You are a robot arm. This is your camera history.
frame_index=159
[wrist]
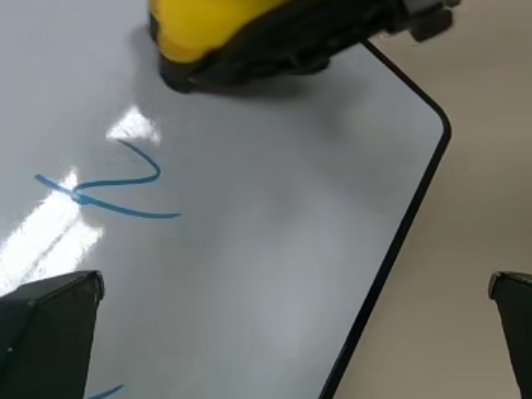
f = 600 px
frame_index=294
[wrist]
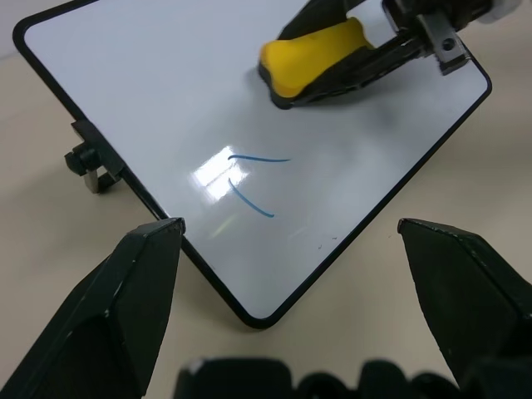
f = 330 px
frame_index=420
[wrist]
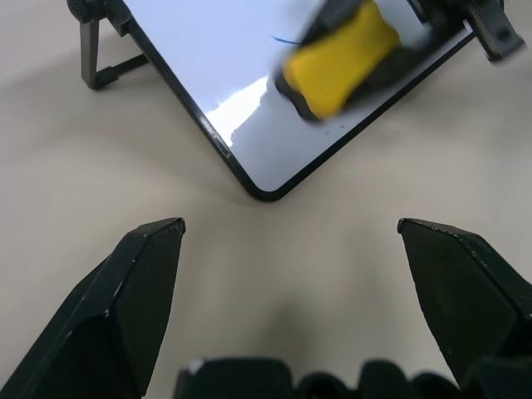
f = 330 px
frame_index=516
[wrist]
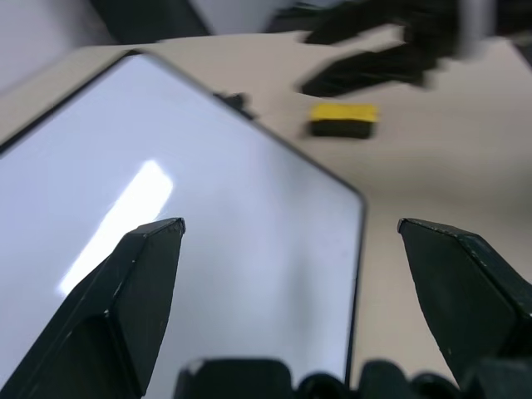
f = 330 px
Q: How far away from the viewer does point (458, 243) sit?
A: ~7.4 cm
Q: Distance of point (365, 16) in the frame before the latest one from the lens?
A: ~16.0 cm
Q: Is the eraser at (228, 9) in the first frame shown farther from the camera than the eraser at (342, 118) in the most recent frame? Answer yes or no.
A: no
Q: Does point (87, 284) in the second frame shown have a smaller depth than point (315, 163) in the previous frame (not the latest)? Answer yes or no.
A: yes
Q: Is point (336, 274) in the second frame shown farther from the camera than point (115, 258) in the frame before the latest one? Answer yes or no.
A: yes
